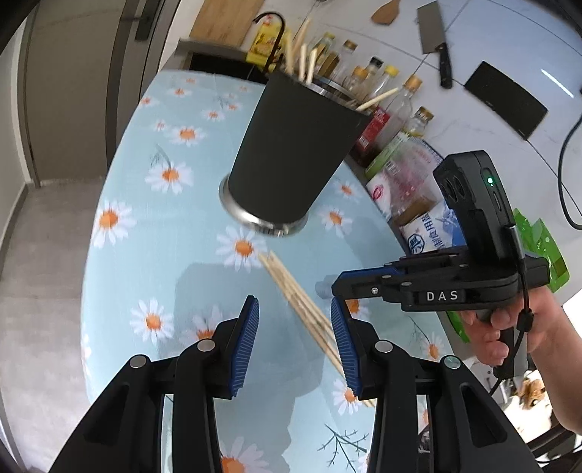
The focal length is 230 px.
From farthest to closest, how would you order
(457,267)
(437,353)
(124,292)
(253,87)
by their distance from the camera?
1. (253,87)
2. (437,353)
3. (124,292)
4. (457,267)

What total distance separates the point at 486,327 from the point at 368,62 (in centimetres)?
70.5

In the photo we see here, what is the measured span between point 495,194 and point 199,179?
0.299 metres

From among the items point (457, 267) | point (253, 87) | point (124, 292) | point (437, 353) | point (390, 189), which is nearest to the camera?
point (457, 267)

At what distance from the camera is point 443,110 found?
0.364 meters

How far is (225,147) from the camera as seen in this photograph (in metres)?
0.337

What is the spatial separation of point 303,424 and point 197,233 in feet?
0.669

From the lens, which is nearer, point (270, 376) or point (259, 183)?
point (270, 376)

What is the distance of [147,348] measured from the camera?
139 millimetres

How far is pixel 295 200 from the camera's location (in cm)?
24.2

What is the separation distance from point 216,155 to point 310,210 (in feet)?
0.522

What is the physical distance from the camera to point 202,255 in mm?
212

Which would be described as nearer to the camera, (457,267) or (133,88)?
(457,267)

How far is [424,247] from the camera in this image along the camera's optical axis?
1.133 ft

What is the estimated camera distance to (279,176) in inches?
8.52

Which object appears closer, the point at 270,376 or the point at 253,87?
the point at 270,376

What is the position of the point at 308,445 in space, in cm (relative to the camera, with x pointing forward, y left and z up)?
(13.6, -1.3, -17.2)

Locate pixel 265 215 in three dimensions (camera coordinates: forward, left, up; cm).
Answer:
(25.2, 2.7, 2.3)

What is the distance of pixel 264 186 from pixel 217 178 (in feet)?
0.303

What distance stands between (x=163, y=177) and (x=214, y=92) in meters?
0.350

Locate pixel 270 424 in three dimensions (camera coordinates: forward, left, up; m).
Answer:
(0.140, 0.017, -0.147)

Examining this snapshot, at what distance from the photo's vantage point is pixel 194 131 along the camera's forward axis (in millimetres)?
332

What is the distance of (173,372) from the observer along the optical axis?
0.067m
